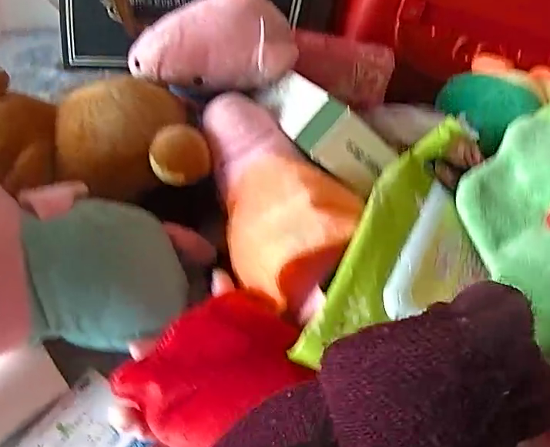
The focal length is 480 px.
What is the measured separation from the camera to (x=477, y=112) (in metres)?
0.380

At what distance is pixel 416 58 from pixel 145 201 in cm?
31.8

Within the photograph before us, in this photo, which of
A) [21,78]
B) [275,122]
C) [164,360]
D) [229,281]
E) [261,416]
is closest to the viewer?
[261,416]

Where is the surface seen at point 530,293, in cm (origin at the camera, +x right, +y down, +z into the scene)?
(11.3, 2.9, 18.8)

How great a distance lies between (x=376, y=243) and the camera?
0.676 feet

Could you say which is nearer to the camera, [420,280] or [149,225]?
[420,280]

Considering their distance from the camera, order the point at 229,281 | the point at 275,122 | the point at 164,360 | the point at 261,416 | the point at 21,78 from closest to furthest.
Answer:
the point at 261,416
the point at 164,360
the point at 229,281
the point at 275,122
the point at 21,78

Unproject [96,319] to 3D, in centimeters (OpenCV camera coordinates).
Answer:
(-9.6, 4.6, 23.5)

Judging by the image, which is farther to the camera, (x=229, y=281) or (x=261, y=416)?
(x=229, y=281)

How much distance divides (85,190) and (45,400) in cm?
12.1

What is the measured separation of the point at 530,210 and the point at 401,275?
8.8cm

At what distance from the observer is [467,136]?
0.259m

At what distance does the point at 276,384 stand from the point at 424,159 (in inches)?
5.36

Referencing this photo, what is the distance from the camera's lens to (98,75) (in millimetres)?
500

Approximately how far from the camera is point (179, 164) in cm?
29.4

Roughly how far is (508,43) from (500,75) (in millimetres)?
93

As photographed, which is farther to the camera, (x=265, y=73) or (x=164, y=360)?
(x=265, y=73)

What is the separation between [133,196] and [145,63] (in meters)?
0.092

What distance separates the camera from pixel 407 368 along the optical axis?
0.284 feet

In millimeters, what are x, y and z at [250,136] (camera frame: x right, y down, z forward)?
(-17, -55, 302)

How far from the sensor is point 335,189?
25.0 centimetres

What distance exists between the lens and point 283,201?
24.3cm

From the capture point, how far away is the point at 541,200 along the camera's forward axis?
0.226 m
